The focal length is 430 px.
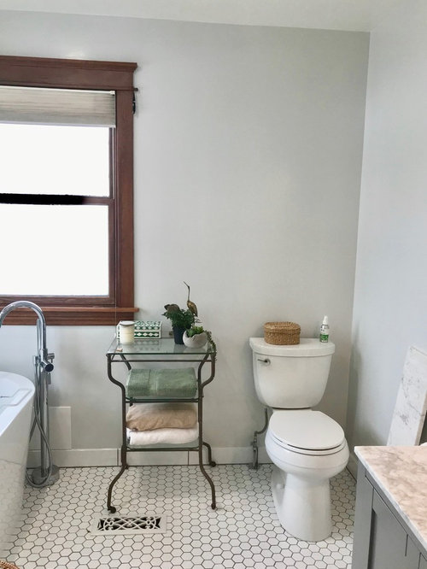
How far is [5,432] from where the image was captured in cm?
183

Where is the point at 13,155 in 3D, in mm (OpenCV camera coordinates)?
(-1113, -719, 2398)

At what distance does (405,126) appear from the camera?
2.02 m

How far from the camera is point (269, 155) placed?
7.93ft

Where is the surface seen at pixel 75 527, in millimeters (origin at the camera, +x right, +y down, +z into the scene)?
(-659, 1161, 2062)

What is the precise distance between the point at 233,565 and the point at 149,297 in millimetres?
1368

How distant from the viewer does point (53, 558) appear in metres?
1.87

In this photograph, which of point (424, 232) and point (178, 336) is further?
point (178, 336)

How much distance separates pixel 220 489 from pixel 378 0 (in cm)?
261

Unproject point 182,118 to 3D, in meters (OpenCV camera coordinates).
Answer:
(-0.17, -0.91, 2.36)

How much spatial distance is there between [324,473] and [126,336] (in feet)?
3.79

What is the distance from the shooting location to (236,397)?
8.48ft

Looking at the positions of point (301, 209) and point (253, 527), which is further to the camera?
point (301, 209)

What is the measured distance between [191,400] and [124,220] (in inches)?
41.0

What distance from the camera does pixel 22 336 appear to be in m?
2.46

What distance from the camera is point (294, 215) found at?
2.47m

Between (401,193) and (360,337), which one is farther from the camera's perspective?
(360,337)

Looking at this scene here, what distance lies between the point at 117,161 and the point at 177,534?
75.3 inches

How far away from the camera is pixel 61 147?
2420 millimetres

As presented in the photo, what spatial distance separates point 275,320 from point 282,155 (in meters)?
0.94

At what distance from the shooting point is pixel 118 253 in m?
2.43
